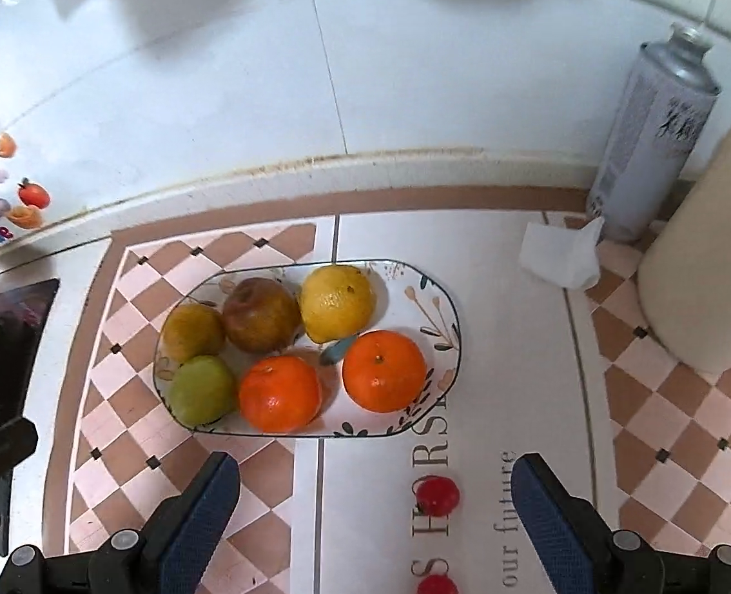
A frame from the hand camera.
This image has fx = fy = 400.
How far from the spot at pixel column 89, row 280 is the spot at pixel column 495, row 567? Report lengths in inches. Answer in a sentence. The estimated distance from the spot at pixel column 89, row 280 to the spot at pixel column 495, row 567 is 22 inches.
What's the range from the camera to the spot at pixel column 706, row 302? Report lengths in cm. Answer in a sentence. The camera is separated from the spot at pixel column 706, row 302 by 24 centimetres.
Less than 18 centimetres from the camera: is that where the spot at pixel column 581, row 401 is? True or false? False
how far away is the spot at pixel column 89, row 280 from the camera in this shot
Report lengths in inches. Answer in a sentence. Measured from the camera, the spot at pixel column 89, row 280 is 18 inches away.
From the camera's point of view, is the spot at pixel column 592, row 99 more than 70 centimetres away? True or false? False
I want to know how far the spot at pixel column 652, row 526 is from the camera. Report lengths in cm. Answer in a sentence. The estimated depth of the spot at pixel column 652, row 526 from the camera is 23 centimetres.
